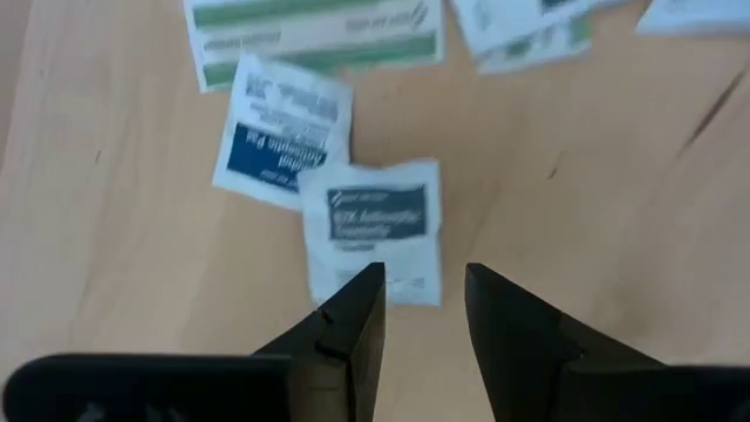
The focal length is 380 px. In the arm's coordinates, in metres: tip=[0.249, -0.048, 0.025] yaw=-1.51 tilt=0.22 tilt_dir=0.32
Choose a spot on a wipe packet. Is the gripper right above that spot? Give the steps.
Wipe packet: at (370, 206)
Spot straight below the gripper: (411, 256)
Error right in the picture ≈ -0.014 m
Error up in the picture ≈ 0.018 m
Picture right, in the arm's axes = (cos(yaw), sin(yaw)) = (cos(-1.51), sin(-1.51)) = (0.061, -0.998)
Picture up, in the arm's axes = (-sin(yaw), cos(yaw)) = (0.998, 0.061)
Move = error right * picture right + error up * picture up = -0.014 * (0.061, -0.998) + 0.018 * (0.998, 0.061) = (0.017, 0.015) m
Goal = tip + move = (0.249, -0.048) + (0.017, 0.015) = (0.266, -0.033) m
Length of the move = sqrt(0.017^2 + 0.015^2) = 0.023 m
Lined up (within 0.02 m)? 0.023 >= 0.02, so no
